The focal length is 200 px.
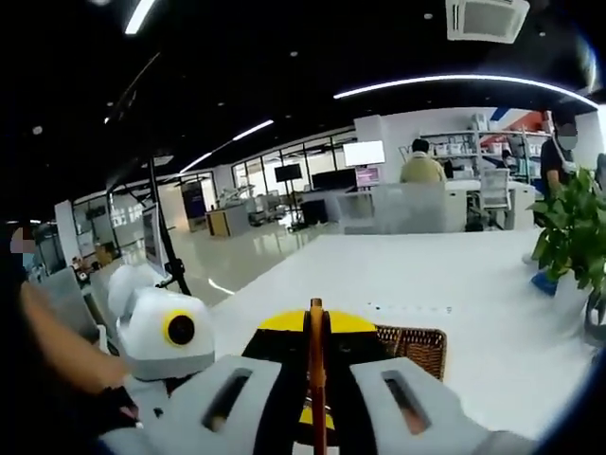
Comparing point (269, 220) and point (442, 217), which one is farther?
point (269, 220)

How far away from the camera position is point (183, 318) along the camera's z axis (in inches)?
3.78

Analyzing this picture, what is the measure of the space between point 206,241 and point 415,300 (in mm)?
5454

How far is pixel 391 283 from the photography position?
589 mm

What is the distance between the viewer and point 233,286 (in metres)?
2.45

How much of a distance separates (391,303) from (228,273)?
9.552ft

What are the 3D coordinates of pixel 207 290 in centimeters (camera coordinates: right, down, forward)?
(-148.2, 96.8, 238.7)

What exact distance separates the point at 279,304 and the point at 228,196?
5.45 m

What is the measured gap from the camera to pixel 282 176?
14.123ft

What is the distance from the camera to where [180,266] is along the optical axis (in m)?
0.69

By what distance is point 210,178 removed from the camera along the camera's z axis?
5.63 metres

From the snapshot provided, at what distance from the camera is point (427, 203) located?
3.438 ft

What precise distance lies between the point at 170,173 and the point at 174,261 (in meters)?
6.39

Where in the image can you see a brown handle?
(317, 389)

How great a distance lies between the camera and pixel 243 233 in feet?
16.85

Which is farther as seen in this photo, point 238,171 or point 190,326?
point 238,171

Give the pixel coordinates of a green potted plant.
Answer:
[573,237]

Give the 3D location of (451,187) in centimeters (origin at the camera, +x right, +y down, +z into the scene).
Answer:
(194.5, -48.1, 232.8)
